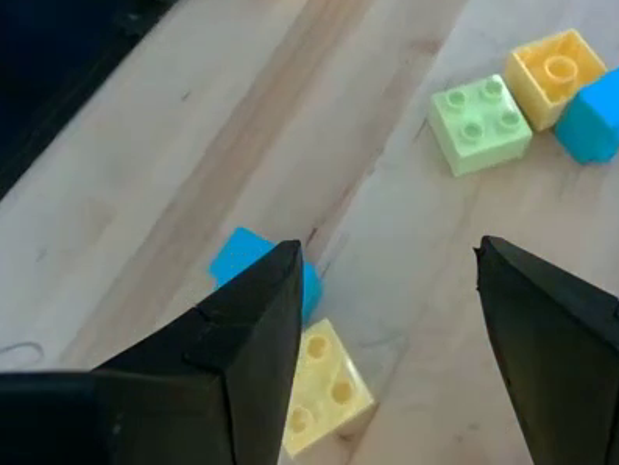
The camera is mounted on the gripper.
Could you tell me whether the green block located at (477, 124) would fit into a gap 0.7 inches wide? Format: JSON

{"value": false}

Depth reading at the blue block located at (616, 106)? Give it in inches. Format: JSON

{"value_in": 7.6}

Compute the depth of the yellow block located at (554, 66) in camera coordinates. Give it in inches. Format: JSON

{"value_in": 8.5}

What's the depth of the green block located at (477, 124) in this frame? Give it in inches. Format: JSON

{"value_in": 8.0}

